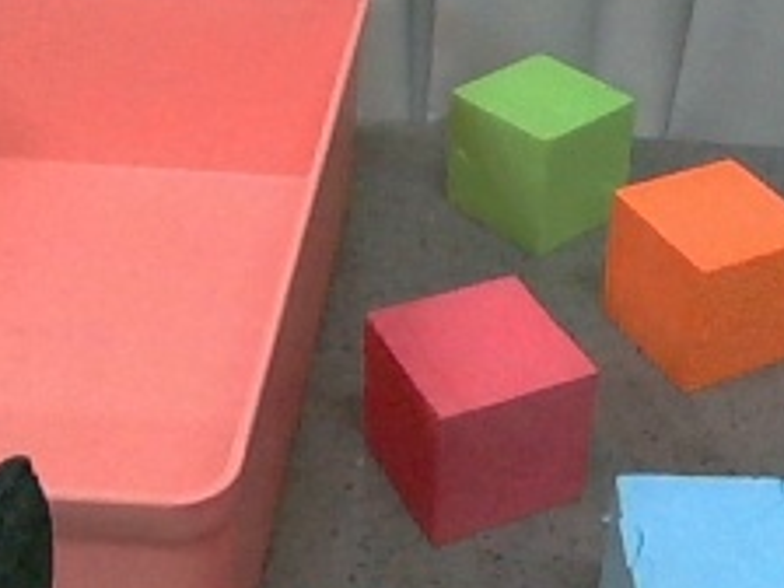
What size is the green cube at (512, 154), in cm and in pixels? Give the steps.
Physical size ≈ 8.3 cm
Edges: (449, 154), (628, 154)
Size in the image = 628 − 449 = 179 px
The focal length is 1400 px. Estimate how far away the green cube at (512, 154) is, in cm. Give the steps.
Distance from the camera = focal length × physical size / size in the image = 1400 × 8.3 / 179 = 64.9 cm
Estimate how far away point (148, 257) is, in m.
0.612
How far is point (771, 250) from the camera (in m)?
0.541
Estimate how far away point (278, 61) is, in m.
0.641
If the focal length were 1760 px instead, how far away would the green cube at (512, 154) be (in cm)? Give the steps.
Distance from the camera = focal length × physical size / size in the image = 1760 × 8.3 / 179 = 81.6 cm
